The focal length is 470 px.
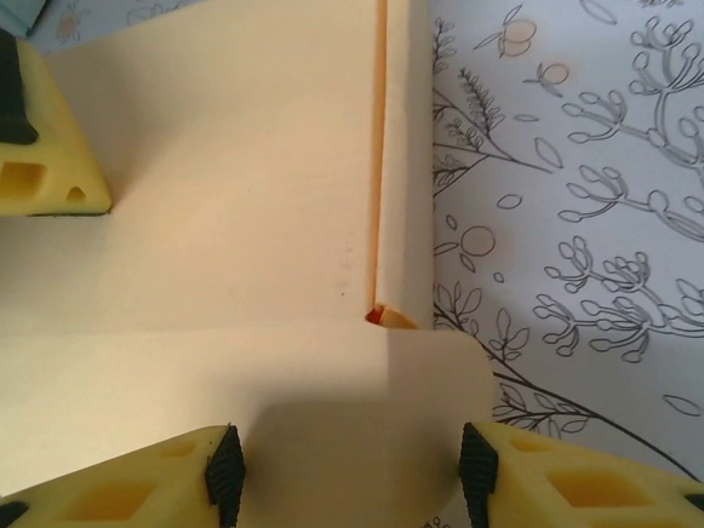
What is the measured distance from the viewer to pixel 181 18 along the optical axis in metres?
0.15

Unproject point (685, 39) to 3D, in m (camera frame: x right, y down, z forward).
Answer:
(0.089, -0.060, 0.126)

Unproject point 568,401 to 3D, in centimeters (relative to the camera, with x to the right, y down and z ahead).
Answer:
(5.0, 3.2, 10.9)

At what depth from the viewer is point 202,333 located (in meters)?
0.11

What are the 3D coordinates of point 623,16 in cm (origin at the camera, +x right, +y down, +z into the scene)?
(7.7, -7.1, 13.5)

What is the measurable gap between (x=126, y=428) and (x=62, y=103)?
3.19 inches

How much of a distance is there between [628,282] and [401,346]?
0.06 meters

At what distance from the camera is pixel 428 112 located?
13.9 cm

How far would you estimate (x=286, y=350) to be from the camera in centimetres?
9.8

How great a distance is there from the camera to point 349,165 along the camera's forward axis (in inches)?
4.19

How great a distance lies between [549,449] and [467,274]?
58mm

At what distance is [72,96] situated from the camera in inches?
6.20

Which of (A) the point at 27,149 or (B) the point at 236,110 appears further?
(B) the point at 236,110

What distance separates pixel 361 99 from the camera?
0.11m

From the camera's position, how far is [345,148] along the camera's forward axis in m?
0.11

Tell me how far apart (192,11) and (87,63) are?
0.146ft

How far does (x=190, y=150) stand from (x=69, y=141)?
29 mm

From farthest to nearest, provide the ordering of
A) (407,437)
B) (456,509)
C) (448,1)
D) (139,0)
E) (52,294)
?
1. (139,0)
2. (448,1)
3. (52,294)
4. (456,509)
5. (407,437)

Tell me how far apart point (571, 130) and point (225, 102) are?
94 millimetres

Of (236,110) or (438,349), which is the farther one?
(236,110)

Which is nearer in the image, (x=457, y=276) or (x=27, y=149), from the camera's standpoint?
(x=27, y=149)

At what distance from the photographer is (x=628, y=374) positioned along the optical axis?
0.350 ft

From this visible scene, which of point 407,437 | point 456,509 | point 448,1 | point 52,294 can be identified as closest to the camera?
point 407,437
